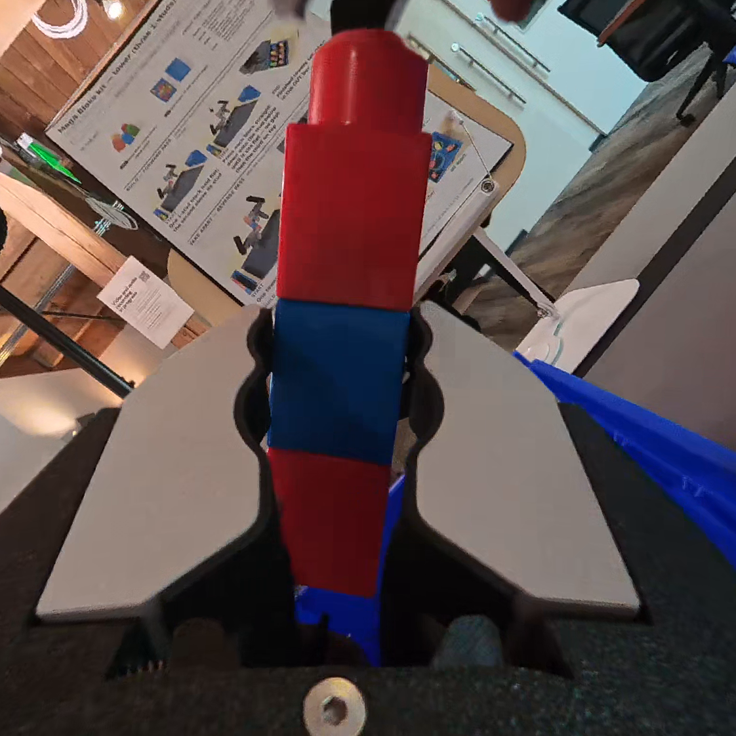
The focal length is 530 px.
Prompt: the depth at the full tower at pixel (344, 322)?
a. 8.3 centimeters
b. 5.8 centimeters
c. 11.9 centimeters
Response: c

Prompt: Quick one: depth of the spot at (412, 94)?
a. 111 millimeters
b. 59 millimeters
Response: a

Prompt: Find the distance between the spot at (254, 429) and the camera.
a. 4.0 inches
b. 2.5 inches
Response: a

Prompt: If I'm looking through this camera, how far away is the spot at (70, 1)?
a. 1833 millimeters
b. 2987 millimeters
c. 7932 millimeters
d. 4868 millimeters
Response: b

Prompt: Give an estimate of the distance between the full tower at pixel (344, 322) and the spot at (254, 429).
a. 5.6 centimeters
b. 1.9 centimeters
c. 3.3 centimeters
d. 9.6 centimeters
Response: c

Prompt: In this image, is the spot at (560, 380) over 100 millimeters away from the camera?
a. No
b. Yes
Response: b

